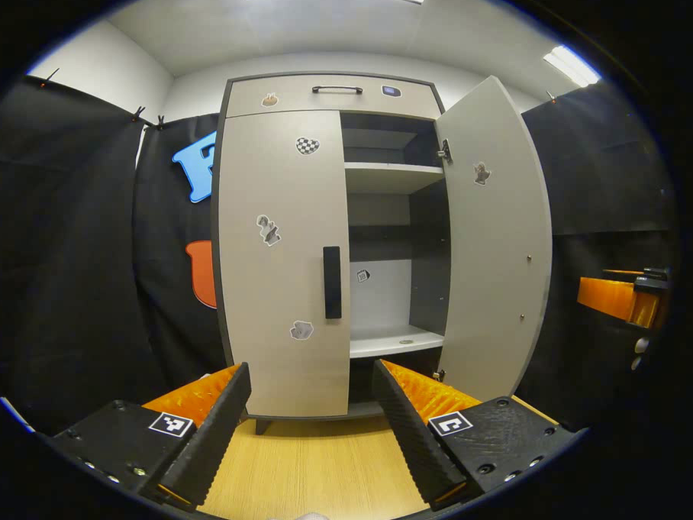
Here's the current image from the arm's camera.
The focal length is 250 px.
Along the camera's viewing axis, the black vertical handle @ (331,282) is 45.1 cm out.
In terms of distance to the camera, between the spot at (328,392) and the spot at (179,362) the larger belongs to the spot at (179,362).
The camera depth at the grey shoe cabinet @ (331,97) is 44.2 cm.
The distance between the camera and the spot at (243,309) comes out to 44.6 cm.
Looking through the camera, the spot at (318,359) is about 48.5 cm away.
In camera coordinates, the spot at (318,302) has a depth of 47.1 cm.
From the viewpoint of this photo, the spot at (429,124) is 50.1 cm away.
The spot at (280,292) sits 45.6 cm from the camera.
